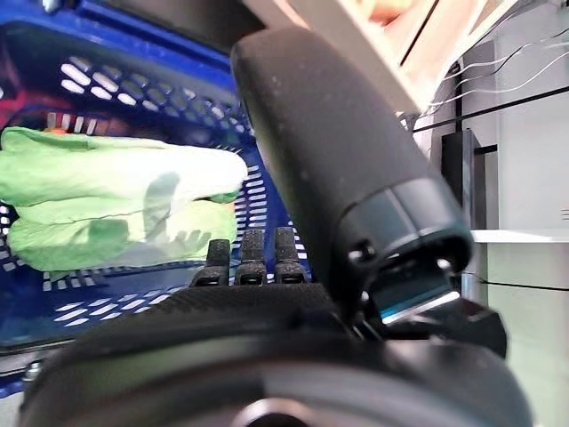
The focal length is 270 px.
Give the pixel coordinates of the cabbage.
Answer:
(116, 196)

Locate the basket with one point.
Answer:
(134, 89)

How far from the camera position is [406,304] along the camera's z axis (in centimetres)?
5.8

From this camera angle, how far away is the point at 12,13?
0.575ft

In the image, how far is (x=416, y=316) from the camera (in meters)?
0.058
